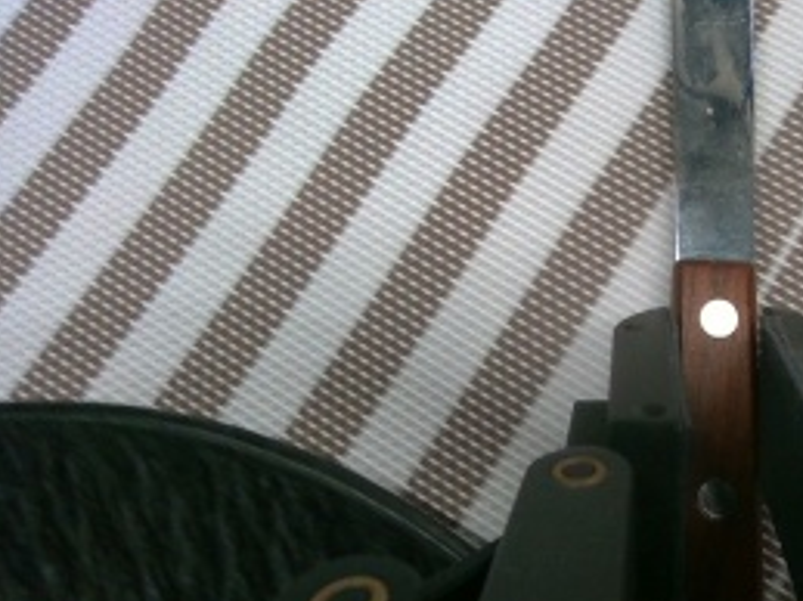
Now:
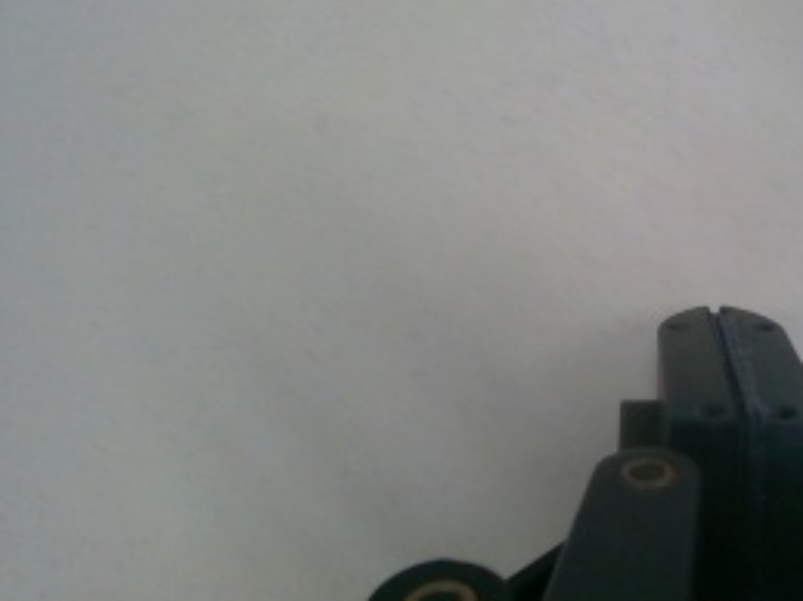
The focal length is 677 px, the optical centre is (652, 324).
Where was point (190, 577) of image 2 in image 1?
out of view
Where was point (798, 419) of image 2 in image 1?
on the gripper
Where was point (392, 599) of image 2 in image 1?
on the gripper
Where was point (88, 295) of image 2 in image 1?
out of view
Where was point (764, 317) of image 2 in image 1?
moved
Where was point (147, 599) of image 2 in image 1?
out of view
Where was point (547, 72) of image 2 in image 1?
out of view
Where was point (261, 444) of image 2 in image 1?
out of view
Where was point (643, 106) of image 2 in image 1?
out of view
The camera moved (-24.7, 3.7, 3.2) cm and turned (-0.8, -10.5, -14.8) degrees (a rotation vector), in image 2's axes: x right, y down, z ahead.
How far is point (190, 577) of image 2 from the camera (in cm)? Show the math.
Match in image 1: out of view, so can't triangulate
Depth ≈ 12.5 cm
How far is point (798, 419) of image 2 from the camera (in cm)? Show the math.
Match in image 1: it moves with the camera, so can't triangulate
Depth ≈ 7.6 cm
